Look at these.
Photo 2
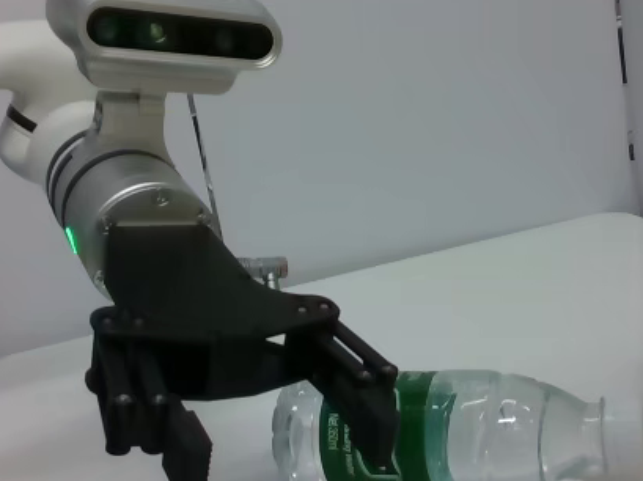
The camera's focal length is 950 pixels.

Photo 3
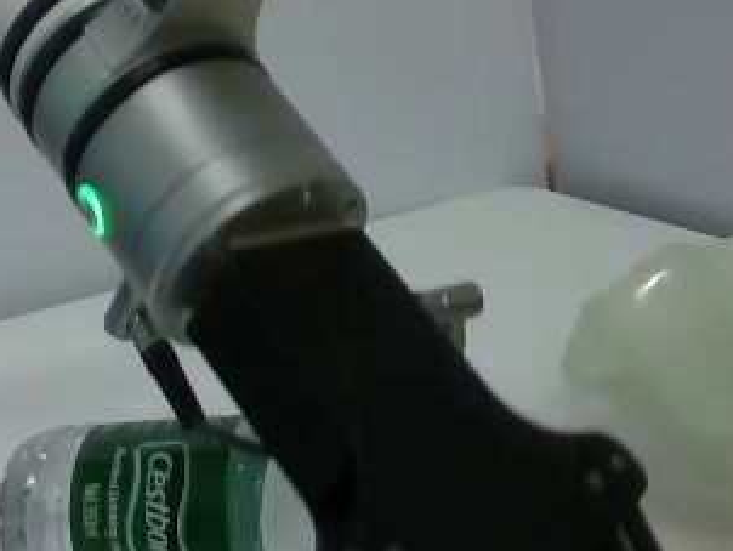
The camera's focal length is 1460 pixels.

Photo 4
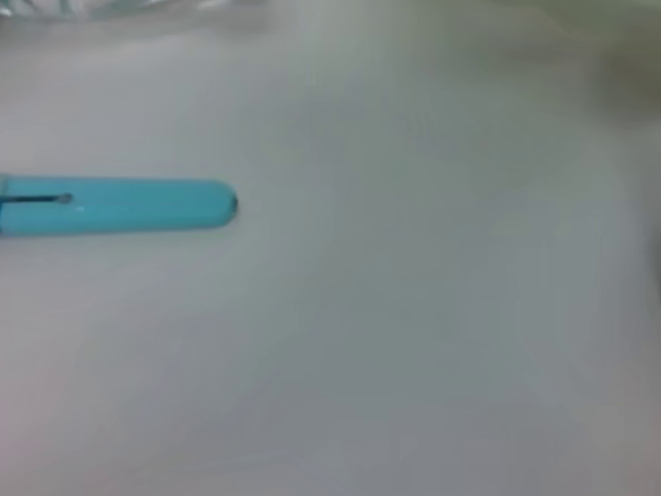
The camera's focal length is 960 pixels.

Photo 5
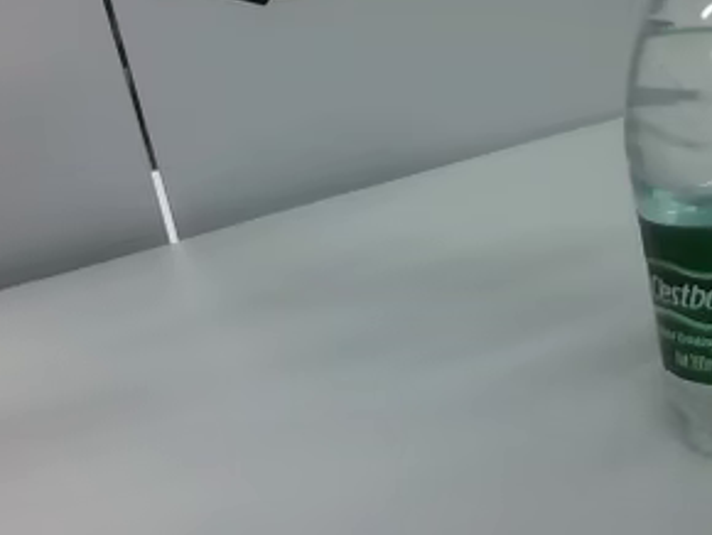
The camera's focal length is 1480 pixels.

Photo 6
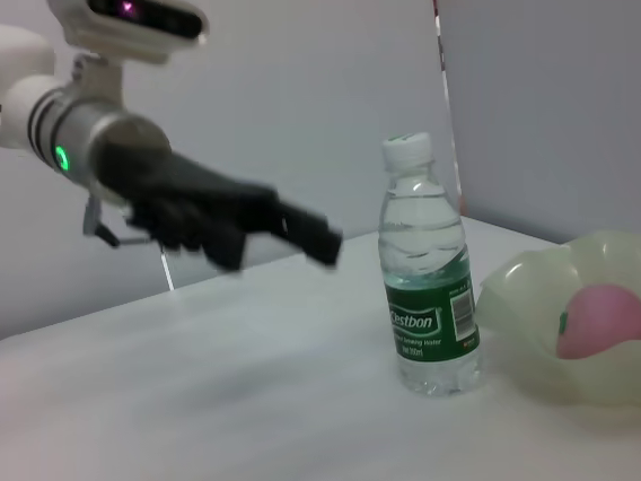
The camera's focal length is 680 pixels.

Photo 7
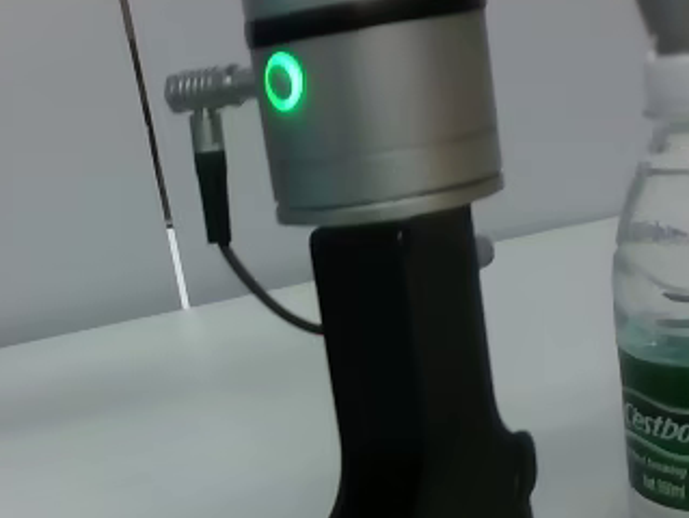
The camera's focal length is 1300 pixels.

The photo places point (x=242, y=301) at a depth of 83.1 cm.
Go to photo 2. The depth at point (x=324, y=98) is 85.3 cm.
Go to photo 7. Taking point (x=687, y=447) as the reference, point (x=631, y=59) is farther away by 42.7 cm.
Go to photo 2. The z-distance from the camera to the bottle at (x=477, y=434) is 44.0 cm.
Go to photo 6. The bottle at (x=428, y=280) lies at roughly 44.7 cm from the camera.
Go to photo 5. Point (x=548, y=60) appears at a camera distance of 88.2 cm.
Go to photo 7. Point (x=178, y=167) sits 82.7 cm from the camera.
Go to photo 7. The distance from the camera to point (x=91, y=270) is 83.4 cm.
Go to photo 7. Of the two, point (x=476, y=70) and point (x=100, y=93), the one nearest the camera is point (x=476, y=70).
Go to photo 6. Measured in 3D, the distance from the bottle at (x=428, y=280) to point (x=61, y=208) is 51.5 cm.
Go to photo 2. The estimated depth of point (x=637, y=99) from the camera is 88.4 cm.
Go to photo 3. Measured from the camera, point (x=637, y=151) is 87.9 cm away.
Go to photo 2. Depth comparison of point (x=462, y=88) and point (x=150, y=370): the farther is point (x=462, y=88).
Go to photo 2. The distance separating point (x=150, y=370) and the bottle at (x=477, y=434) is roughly 17.5 cm.
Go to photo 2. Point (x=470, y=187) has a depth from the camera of 89.9 cm.
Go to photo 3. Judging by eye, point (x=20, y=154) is 86.1 cm from the camera.
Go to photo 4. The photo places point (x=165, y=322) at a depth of 28.4 cm.
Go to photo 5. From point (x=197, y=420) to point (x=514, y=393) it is 13.2 cm.
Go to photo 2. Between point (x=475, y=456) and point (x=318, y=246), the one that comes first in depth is point (x=475, y=456).
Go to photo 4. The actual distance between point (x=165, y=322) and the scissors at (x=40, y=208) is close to 5.4 cm.
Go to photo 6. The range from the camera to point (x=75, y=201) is 80.0 cm.
